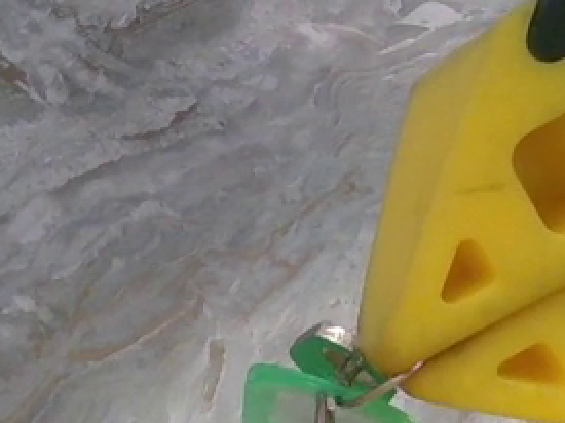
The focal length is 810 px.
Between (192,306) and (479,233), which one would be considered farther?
(192,306)

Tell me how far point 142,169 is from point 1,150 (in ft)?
0.188

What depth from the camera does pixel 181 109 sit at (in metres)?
0.359

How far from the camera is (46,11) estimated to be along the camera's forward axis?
0.386m

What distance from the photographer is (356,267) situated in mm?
319

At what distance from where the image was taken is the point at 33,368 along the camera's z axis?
0.275 metres

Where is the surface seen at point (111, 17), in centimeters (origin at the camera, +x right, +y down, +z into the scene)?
(-8.2, -9.3, 39.1)

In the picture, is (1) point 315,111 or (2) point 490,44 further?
(1) point 315,111

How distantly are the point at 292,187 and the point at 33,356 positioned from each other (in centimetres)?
12.4

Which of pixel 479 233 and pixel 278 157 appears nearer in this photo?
pixel 479 233

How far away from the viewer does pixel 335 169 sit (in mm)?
349

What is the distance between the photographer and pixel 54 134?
0.340 m

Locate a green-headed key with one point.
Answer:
[294,405]

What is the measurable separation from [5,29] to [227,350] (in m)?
0.192

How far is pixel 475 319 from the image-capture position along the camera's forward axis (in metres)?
0.080

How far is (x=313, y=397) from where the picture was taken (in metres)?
0.097

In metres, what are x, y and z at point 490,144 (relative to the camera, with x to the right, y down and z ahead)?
(0.020, -0.006, 0.076)

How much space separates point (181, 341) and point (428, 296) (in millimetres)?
217
